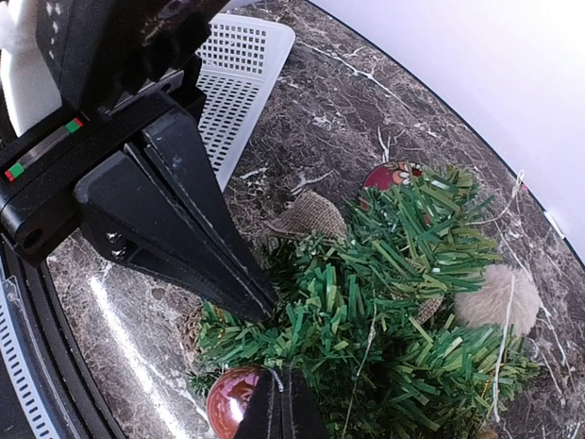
<question>What is the distance between the camera and pixel x=509, y=97 (cm)?</question>
<answer>44.5 cm</answer>
<question>Distance, pixel x=438, y=152 to pixel x=245, y=176 (cm)?</question>
<answer>31.2 cm</answer>
<question>Pixel x=427, y=5: less than 100 cm from camera? True or false?</question>
<answer>true</answer>
<question>what is distance between pixel x=473, y=13 and pixel x=496, y=42
Measure in cm.</question>
<answer>6.2 cm</answer>
<question>What is the depth separation between pixel x=306, y=350 and pixel x=438, y=152, the farther of the two (cm)?</question>
<answer>37.6 cm</answer>
<question>How far is it from pixel x=427, y=5 over to pixel x=306, y=350 (cm)?</question>
<answer>61.8 cm</answer>
<question>Range to pixel x=496, y=42 (cm)?</question>
<answer>40.6 cm</answer>
<question>how far away is pixel x=245, y=176 from the camera in this shot
Measure in cm.</question>
<answer>43.5 cm</answer>
